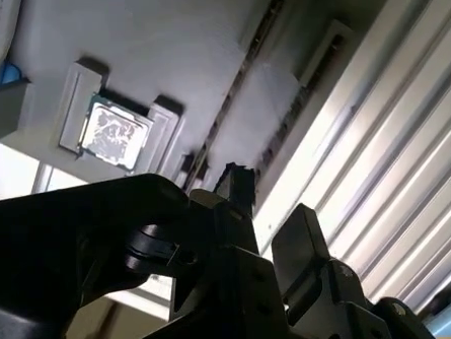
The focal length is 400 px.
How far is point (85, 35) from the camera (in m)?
0.221
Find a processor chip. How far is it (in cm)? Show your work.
Pixel: (116, 133)
Edges: (87, 121), (142, 147)
Size in the image = sqrt((142 - 87)**2 + (147 - 121)**2) = 61 px
Physical size ~ 3.5 cm
Depth = focal length * physical size / size in the image = 400 * 3.5 / 61 = 23.0 cm
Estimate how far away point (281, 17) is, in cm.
21.4
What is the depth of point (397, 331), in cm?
10.5
